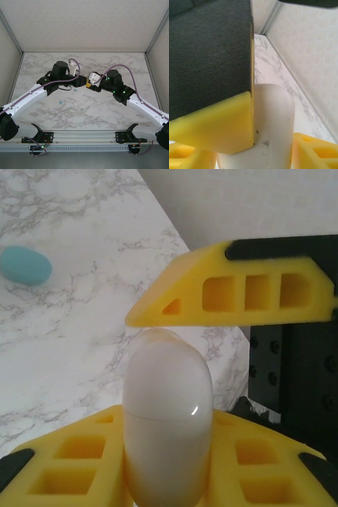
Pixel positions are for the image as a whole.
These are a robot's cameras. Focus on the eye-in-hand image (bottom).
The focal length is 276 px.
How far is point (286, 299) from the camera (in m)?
0.089
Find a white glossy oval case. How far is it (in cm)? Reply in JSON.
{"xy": [166, 409], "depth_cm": 5.4}
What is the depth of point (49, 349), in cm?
34.4
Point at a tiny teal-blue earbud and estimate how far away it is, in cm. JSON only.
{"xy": [24, 265], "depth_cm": 33.2}
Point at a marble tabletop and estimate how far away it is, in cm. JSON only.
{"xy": [45, 352], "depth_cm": 33.9}
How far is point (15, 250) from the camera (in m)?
0.332
